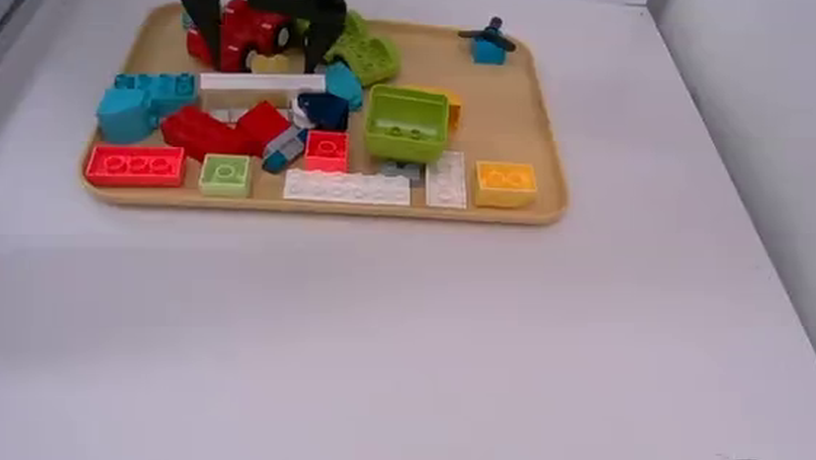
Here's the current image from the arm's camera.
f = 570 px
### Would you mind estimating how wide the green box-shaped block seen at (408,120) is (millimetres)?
66 mm

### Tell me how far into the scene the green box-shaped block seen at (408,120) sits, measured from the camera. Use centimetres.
47.9 cm

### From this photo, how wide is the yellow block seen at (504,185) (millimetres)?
49 mm

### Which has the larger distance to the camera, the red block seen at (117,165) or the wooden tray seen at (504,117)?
the wooden tray

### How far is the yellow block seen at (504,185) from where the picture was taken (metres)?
0.457 m

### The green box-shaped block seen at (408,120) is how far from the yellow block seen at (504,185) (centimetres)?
10.1 cm

